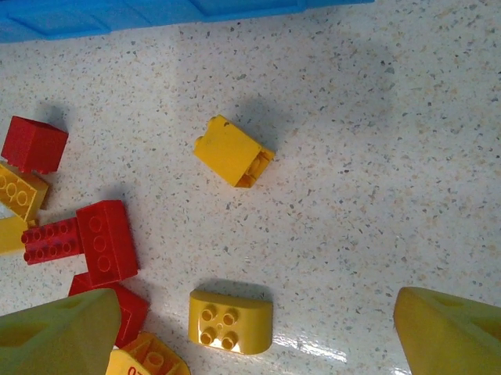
### Scanning upward from the bottom edge of the image, which of the yellow block located at x=233, y=151 or the rounded yellow lego located at x=230, y=320 do you hit first?
the rounded yellow lego

### Viewing this photo on a small screen that starts at the top and scrolls down, which of the yellow block located at x=233, y=151 or the rounded yellow lego located at x=230, y=320 comes into view last?
the rounded yellow lego

